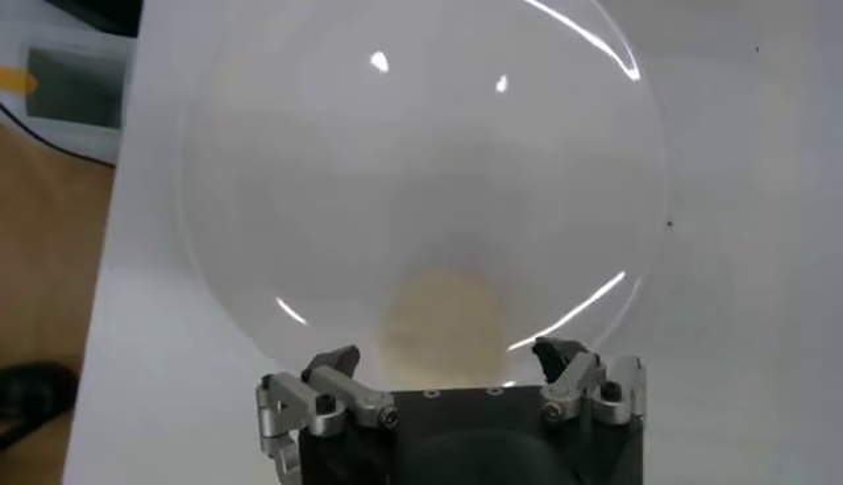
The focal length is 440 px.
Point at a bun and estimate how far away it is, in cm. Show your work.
Location: (445, 310)
Opposite edges: (383, 332), (505, 326)
Size in the image = √((505 - 383)² + (332 - 326)²) = 122 px
Actual size ≈ 8.3 cm
Depth = focal length · actual size / size in the image = 440 · 8.3 / 122 = 29.9 cm
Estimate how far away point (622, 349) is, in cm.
30.8
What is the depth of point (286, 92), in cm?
28.7
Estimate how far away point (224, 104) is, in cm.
27.4
